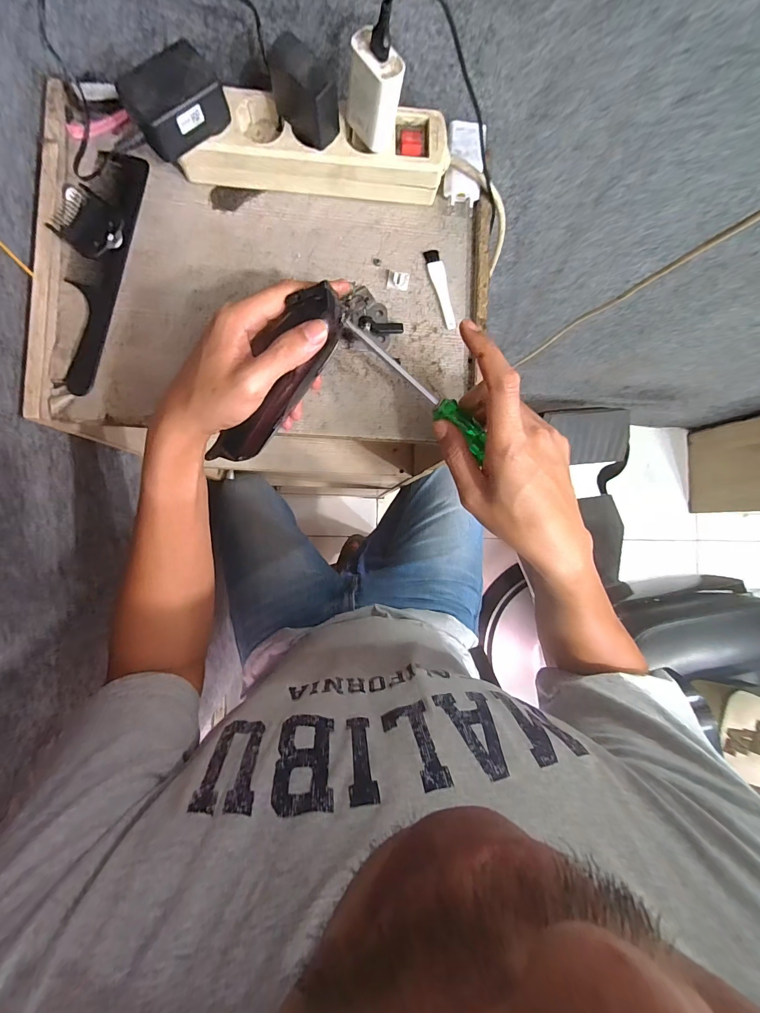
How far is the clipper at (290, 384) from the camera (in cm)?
30.3
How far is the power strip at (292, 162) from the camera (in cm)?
33.3
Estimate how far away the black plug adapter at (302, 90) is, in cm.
29.3
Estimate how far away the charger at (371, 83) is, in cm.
28.8
